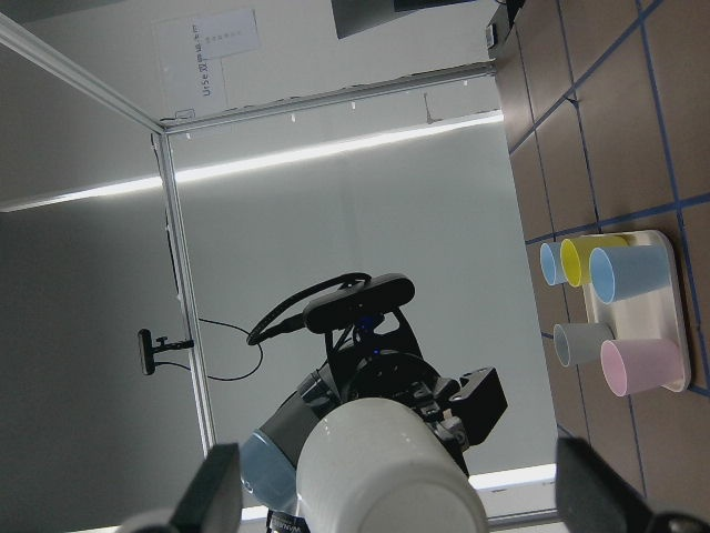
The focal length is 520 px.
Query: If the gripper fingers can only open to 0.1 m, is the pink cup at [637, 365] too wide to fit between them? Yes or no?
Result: No.
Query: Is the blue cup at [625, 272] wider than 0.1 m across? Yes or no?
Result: No.
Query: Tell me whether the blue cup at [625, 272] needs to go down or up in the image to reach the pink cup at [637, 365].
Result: down
